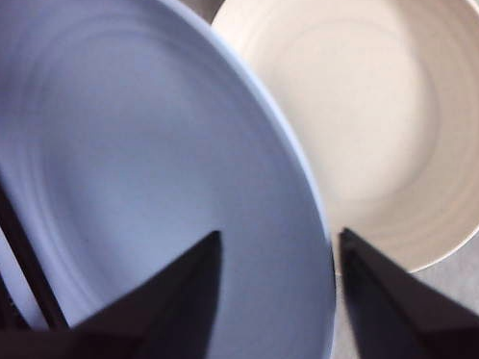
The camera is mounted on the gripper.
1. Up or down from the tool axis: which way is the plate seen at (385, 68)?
Up
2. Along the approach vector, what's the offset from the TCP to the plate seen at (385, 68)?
14 cm
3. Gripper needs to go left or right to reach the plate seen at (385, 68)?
Right
